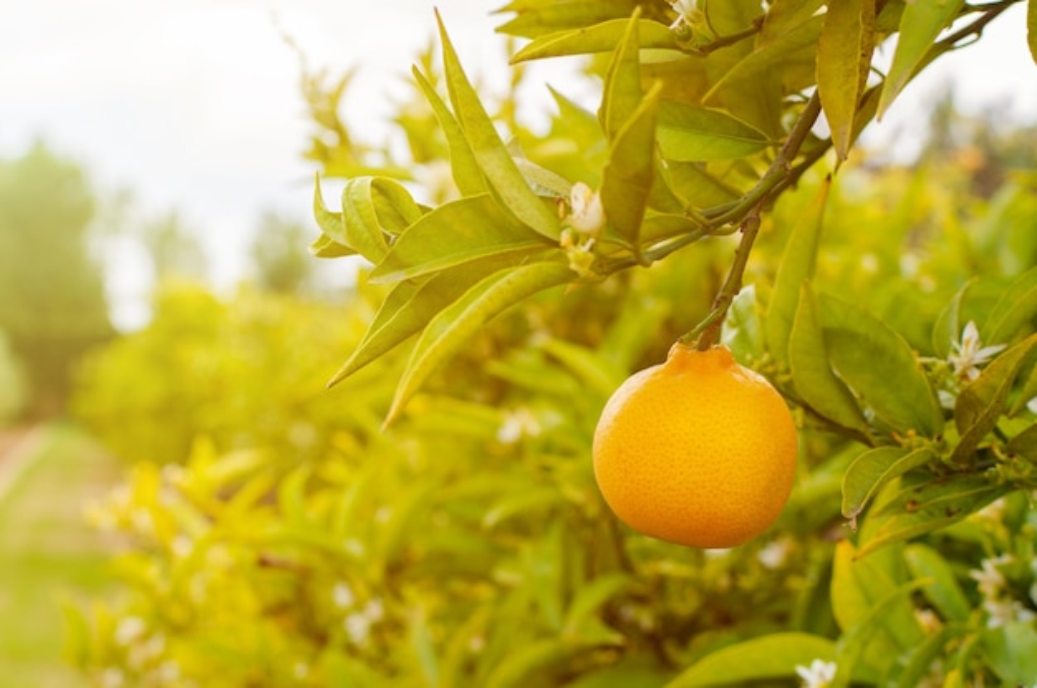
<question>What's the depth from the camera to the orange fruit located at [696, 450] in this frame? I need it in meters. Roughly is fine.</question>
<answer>Approximately 0.54 m.</answer>
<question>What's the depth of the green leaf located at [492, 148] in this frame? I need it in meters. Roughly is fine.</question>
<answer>Approximately 0.53 m.</answer>
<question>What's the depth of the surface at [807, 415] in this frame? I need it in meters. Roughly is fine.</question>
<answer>Approximately 0.68 m.</answer>
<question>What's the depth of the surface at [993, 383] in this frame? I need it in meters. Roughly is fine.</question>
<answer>Approximately 0.59 m.</answer>
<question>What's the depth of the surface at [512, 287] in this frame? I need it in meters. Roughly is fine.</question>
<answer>Approximately 0.51 m.</answer>
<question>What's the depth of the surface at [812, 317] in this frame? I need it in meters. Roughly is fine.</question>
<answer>Approximately 0.63 m.</answer>
